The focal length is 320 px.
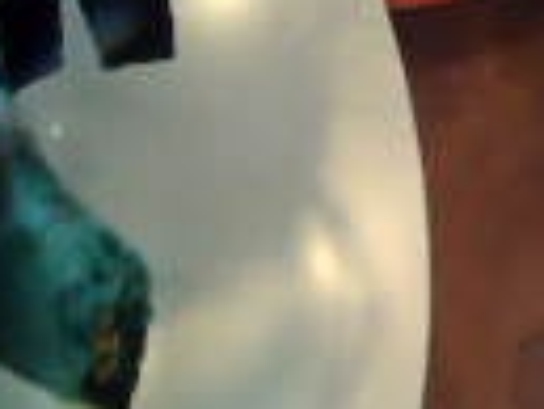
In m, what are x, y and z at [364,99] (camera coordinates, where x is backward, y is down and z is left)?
(-0.185, -0.063, -0.050)

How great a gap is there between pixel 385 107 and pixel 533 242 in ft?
3.468

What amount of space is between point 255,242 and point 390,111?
4.28 inches

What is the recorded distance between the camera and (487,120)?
2.798ft

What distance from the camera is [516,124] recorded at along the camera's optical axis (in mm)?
837

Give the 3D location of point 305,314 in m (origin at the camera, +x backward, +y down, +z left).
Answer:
(-0.191, 0.063, -0.016)

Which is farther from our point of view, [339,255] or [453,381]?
[453,381]

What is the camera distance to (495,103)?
846mm

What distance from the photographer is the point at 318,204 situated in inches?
7.44

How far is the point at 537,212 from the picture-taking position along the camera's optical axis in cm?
83.3

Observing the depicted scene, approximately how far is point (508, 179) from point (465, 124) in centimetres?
24.7

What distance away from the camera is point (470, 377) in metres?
0.879

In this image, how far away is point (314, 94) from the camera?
7.42 inches

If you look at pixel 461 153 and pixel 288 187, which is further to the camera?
pixel 461 153

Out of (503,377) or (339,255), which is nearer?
(339,255)

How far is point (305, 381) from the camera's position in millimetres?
192

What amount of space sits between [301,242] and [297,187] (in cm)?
3.1

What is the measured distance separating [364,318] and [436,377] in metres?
0.974

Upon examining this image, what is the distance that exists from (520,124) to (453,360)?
883mm

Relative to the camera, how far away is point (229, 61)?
19.4 centimetres

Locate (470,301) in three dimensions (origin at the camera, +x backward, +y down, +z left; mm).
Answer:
(-875, 336, -600)
